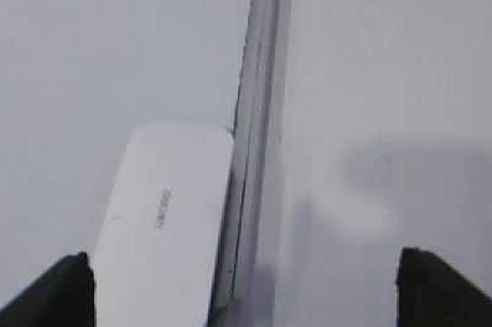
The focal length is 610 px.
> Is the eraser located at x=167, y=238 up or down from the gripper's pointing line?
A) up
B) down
B) down
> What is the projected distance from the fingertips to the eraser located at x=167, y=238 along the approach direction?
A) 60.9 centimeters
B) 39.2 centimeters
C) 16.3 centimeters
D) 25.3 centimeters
C) 16.3 centimeters
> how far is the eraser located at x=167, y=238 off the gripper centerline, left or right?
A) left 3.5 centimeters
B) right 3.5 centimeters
A) left 3.5 centimeters
